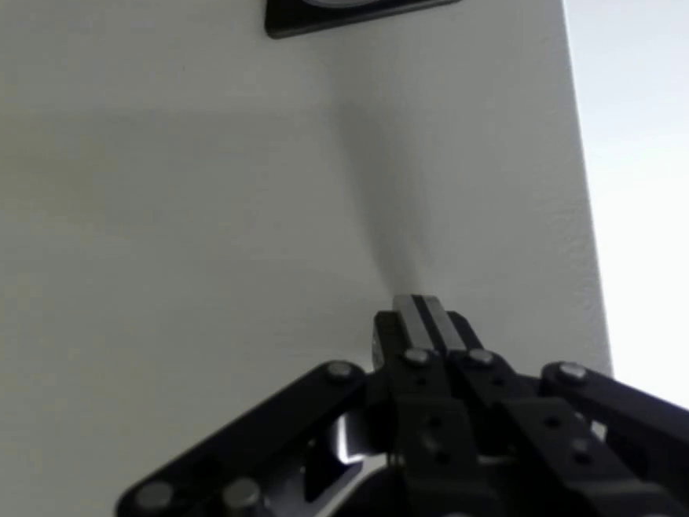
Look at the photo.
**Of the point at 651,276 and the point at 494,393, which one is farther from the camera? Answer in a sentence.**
The point at 651,276 is further.

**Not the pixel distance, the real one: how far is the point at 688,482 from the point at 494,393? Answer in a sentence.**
My estimate is 36 millimeters.

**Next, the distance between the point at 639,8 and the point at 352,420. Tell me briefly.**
About 706 millimeters apart.

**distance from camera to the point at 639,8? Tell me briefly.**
Maybe 645 millimeters.

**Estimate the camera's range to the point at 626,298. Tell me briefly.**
Estimated at 510 millimeters.

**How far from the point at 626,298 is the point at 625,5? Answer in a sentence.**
I get 357 millimeters.

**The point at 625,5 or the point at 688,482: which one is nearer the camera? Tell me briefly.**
Looks like the point at 688,482.

